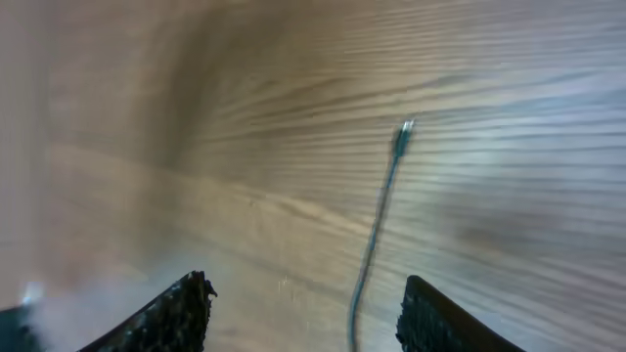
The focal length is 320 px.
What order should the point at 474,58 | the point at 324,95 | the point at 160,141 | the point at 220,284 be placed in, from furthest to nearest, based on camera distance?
the point at 160,141, the point at 220,284, the point at 324,95, the point at 474,58

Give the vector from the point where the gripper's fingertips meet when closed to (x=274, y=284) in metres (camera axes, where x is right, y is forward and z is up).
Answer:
(-0.037, 0.238, -0.080)

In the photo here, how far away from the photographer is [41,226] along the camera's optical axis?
2.360 feet

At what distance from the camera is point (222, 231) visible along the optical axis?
1.240 feet

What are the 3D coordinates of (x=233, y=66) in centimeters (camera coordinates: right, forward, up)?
(-8.9, 36.8, 12.6)

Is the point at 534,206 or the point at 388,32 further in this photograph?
the point at 388,32

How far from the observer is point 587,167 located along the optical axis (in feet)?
0.635

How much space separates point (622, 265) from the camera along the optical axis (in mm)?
185

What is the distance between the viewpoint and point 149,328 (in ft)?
0.200

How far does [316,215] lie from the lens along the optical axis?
0.304 m

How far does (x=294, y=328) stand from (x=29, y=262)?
0.750 meters

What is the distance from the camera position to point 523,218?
0.694 feet

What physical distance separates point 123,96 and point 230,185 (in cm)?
28.7

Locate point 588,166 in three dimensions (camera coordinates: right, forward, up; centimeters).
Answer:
(17.2, 19.4, 0.5)

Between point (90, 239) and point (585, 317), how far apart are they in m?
0.691

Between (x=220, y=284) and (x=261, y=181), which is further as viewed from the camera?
(x=220, y=284)

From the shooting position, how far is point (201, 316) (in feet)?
0.285

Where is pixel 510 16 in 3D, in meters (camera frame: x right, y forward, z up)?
(0.138, 0.216, 0.109)

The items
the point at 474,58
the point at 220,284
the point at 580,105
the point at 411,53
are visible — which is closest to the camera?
the point at 580,105

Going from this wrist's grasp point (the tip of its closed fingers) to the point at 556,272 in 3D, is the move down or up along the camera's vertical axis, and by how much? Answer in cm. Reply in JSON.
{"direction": "down", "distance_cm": 2.8}

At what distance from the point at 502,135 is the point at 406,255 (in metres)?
0.114

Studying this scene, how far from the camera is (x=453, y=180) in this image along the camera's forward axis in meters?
0.237

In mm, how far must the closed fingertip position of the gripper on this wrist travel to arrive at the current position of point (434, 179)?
180

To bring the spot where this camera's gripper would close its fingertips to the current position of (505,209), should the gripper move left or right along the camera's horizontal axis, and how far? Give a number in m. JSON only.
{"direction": "right", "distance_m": 0.135}

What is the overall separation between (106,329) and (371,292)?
51.4cm

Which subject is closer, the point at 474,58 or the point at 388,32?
the point at 474,58

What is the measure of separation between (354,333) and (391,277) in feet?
0.217
